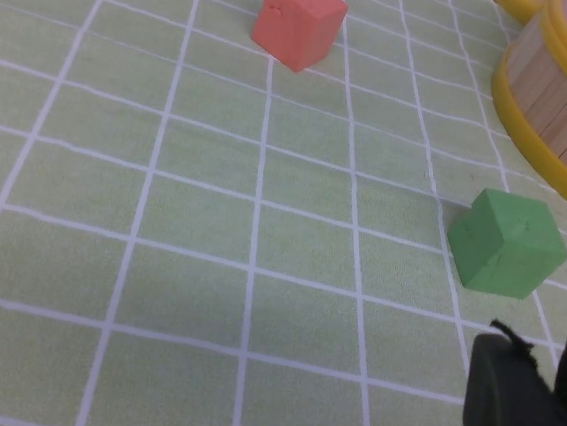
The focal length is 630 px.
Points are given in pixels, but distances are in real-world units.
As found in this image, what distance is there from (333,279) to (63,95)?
143 millimetres

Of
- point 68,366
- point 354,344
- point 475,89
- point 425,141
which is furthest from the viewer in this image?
point 475,89

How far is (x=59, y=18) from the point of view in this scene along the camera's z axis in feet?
1.030

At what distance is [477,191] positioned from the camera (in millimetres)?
346

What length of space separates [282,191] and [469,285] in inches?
3.80

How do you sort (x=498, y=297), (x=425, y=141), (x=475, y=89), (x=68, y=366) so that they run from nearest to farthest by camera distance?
(x=68, y=366) → (x=498, y=297) → (x=425, y=141) → (x=475, y=89)

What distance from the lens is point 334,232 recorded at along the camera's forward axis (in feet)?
0.927

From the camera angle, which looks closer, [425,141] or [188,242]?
[188,242]

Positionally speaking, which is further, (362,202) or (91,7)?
(91,7)

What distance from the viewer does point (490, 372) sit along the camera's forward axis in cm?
9.7

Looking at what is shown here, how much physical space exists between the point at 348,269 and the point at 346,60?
16.8cm

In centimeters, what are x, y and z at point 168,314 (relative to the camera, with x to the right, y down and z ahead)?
(-4.1, 3.6, 22.4)

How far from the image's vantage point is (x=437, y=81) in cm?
41.3

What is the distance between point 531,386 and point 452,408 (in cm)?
16.1

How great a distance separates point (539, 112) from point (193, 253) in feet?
0.809

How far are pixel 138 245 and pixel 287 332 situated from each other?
0.066 m

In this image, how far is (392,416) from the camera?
228mm

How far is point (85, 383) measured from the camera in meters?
0.197

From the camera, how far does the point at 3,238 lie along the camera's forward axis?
222 millimetres

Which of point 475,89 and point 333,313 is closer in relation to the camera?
point 333,313

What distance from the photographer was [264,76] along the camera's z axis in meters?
0.345

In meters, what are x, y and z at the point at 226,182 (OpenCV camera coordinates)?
(-0.025, -0.014, 0.279)

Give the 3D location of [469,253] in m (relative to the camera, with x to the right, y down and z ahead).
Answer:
(0.087, 0.019, 0.290)
